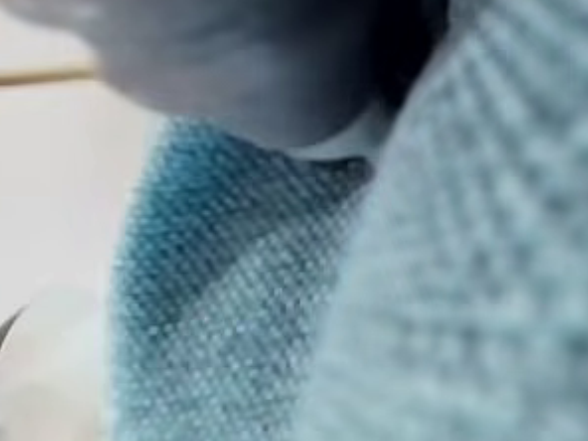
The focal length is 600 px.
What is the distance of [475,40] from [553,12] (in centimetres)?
1.1

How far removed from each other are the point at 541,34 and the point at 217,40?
0.114 ft

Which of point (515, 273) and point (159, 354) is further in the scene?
point (159, 354)

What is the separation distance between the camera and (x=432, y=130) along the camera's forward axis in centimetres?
7.3

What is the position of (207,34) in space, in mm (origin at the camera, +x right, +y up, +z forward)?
(-9, 20, 64)

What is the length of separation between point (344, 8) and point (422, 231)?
28mm

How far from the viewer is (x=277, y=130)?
7.6 centimetres

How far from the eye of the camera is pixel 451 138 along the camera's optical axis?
7.0 centimetres

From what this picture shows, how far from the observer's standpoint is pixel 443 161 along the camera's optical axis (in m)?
0.07

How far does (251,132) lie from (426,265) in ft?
0.09

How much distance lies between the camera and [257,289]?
0.321ft

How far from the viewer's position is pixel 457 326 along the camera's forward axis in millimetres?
65

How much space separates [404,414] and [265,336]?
0.03 m

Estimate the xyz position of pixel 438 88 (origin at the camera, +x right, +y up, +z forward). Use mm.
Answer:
(18, 17, 74)

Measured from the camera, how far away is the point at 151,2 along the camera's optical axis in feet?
0.21

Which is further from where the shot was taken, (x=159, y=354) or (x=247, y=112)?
(x=159, y=354)

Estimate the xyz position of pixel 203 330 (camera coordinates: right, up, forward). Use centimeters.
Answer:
(-1.4, -1.7, 9.7)

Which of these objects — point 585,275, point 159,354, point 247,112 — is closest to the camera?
point 585,275

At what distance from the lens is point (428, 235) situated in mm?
71

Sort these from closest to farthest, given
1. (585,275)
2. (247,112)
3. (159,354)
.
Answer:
1. (585,275)
2. (247,112)
3. (159,354)

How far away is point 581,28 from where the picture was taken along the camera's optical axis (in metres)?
0.06
